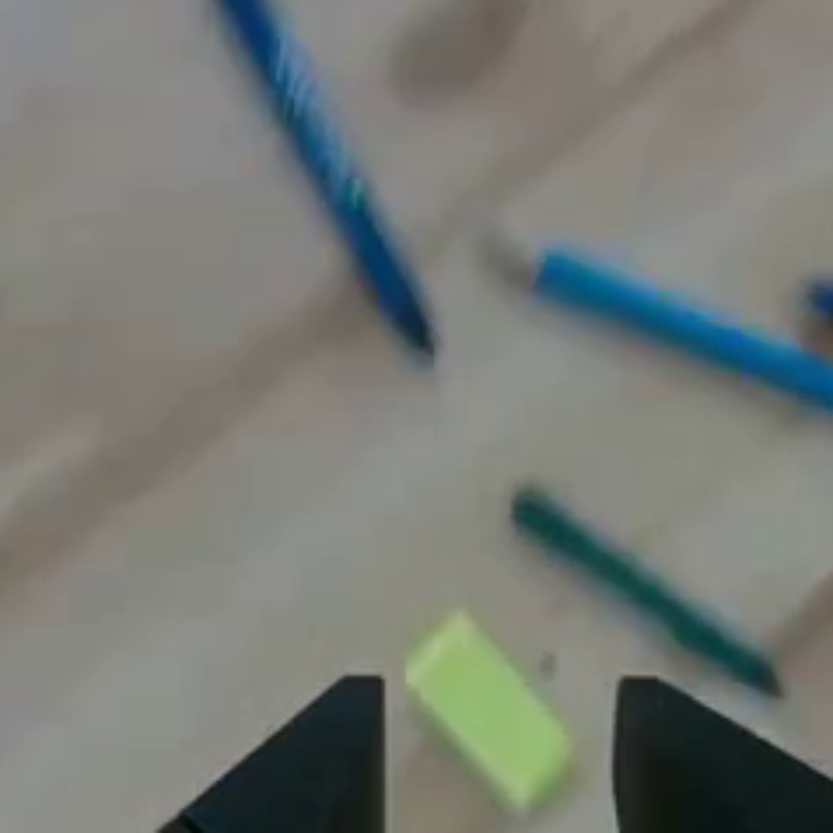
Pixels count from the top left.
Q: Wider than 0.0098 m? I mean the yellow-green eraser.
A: Yes.
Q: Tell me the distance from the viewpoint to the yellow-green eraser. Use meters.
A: 0.260
